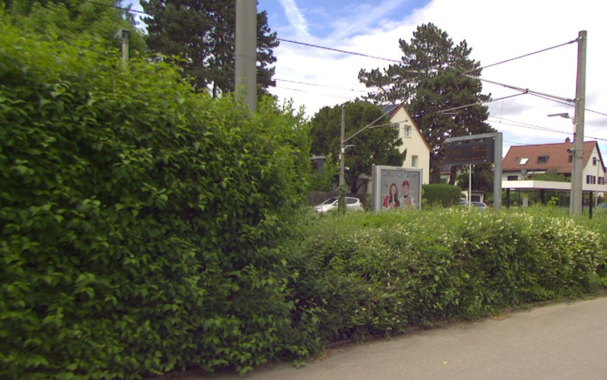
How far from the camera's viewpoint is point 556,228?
763 centimetres

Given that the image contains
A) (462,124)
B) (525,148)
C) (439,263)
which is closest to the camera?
(439,263)

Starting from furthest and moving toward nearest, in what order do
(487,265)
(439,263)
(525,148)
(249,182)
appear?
(525,148), (487,265), (439,263), (249,182)

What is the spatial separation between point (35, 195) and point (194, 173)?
1142mm

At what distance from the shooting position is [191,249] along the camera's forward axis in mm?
4345

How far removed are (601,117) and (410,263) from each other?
11.8 meters

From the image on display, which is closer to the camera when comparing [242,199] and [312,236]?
[242,199]

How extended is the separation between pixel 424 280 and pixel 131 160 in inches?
141

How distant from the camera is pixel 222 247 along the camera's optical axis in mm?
4534

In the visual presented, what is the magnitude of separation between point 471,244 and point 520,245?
116cm

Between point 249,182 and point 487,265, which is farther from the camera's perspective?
point 487,265

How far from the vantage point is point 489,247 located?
21.9 ft

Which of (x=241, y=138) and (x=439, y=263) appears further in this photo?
(x=439, y=263)

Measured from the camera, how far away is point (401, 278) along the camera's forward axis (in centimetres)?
575

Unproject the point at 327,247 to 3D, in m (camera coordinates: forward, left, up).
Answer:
(5.93, -0.29, -0.65)

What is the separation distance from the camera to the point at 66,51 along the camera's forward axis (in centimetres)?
404

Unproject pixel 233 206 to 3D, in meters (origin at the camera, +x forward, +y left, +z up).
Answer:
(4.53, 0.60, -0.14)

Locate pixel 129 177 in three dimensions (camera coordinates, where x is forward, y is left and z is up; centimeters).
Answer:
(387, 125, 9)

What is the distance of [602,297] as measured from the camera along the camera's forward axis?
7.80 m

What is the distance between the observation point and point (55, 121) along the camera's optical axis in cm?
368

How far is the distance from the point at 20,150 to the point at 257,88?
132 inches

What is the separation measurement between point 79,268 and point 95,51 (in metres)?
1.53

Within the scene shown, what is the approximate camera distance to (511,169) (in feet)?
226
